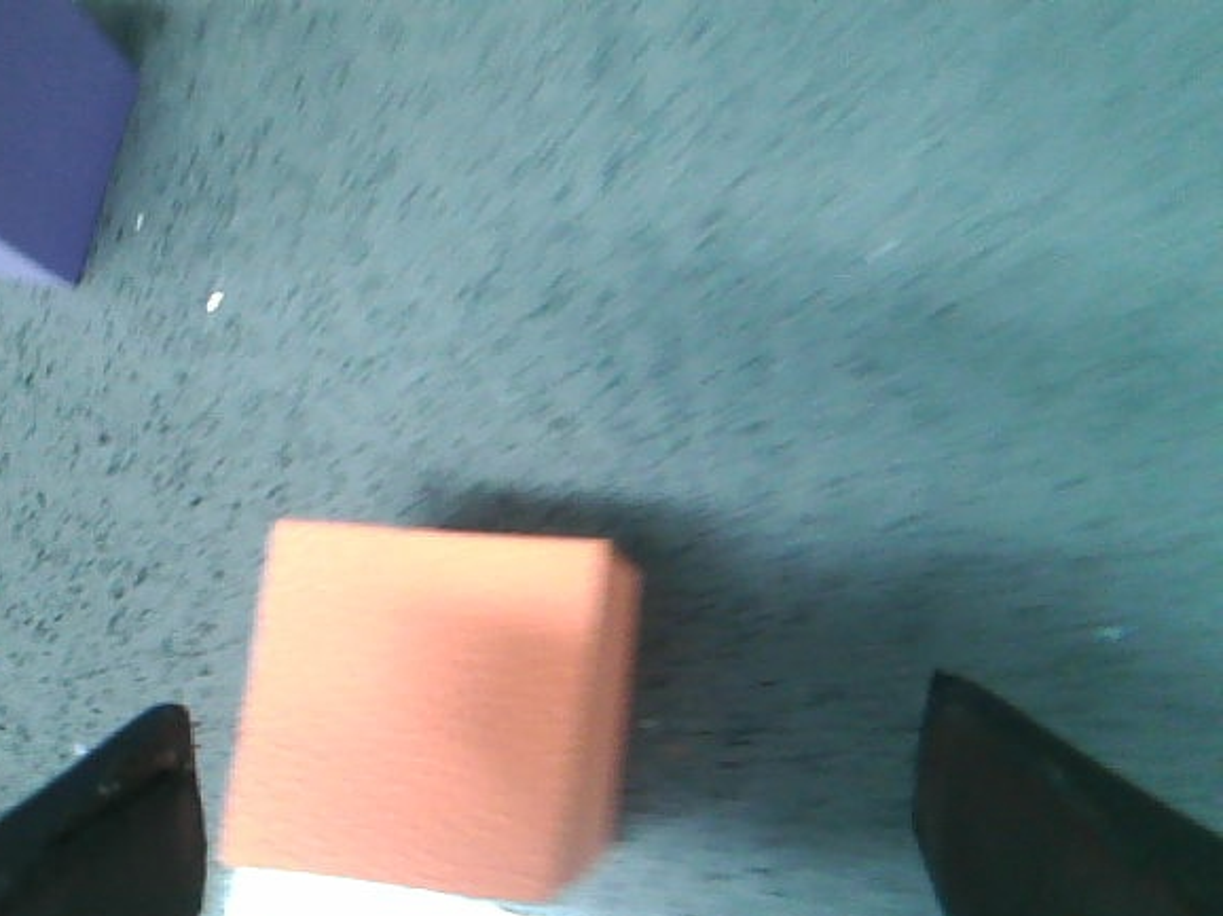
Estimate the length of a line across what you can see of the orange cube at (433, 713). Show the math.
Actual span ≈ 5.7 cm
Endpoints: (412, 886), (455, 533)
Apparent span = √((455 − 412)² + (886 − 533)²) = 356 px
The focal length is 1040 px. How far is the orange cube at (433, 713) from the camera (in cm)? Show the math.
Distance = focal length × actual span / apparent span = 1040 × 5.7 / 356 = 16.7 cm
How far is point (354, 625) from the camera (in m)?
0.176
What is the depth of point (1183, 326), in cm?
22.1
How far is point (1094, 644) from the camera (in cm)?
21.2
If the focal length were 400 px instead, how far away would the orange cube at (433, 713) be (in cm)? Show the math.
Distance = focal length × actual span / apparent span = 400 × 5.7 / 356 = 6.4 cm
